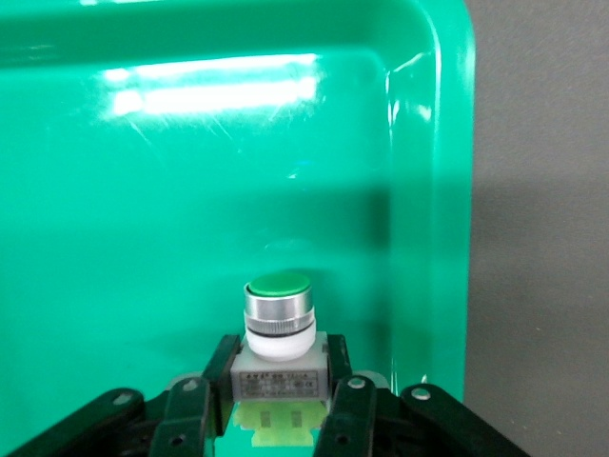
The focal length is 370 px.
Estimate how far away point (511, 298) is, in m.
0.173
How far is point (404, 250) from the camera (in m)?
0.156
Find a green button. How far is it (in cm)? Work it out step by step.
Position in the image: (278, 285)
Endpoints: (249, 288), (309, 281)
Size in the image = sqrt((309 - 249)^2 + (288 - 281)^2) = 60 px
Physical size ≈ 2.4 cm
Depth = focal length * physical size / size in the image = 370 * 2.4 / 60 = 14.8 cm
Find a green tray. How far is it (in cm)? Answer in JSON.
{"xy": [195, 148], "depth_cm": 16.0}
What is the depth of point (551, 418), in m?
0.187
